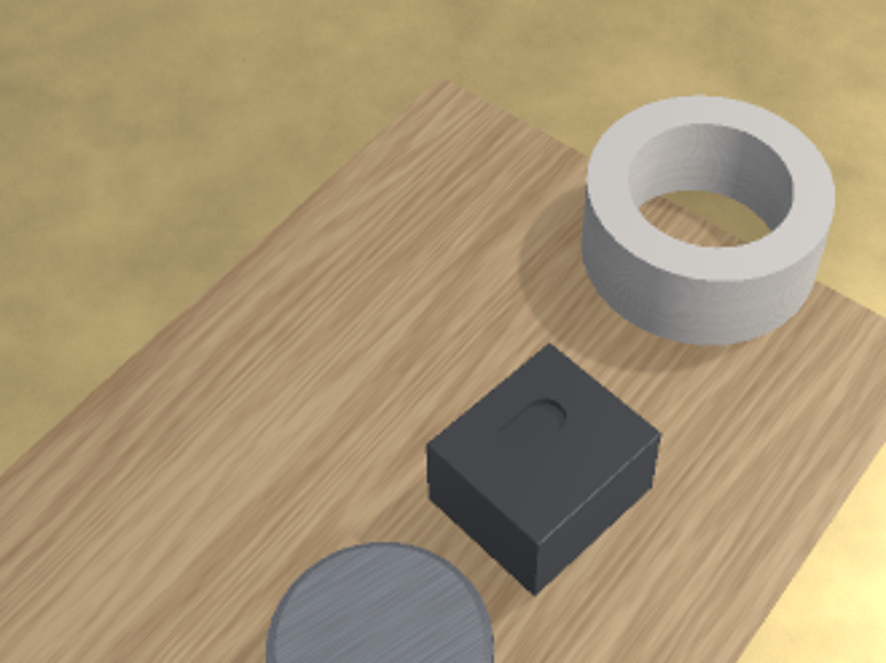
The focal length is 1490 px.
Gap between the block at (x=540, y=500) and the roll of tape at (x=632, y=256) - 0.058m
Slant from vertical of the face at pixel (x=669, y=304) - 0°
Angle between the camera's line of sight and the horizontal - 54°
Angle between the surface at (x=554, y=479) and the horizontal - 0°
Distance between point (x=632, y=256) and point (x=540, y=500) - 0.128m
